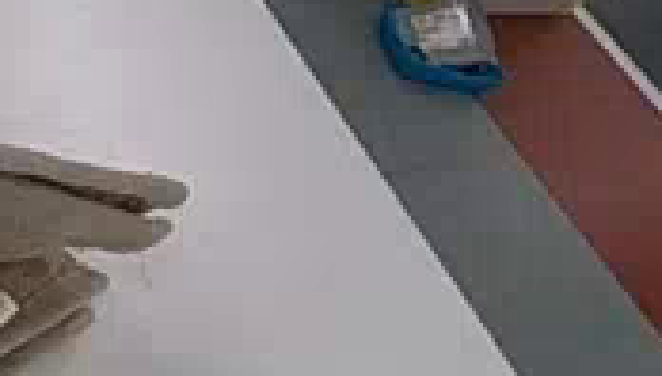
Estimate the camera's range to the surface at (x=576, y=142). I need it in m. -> Approx. 2.422 m.
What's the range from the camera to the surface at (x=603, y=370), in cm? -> Approx. 184.8 cm.
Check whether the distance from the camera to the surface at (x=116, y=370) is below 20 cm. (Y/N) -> N.
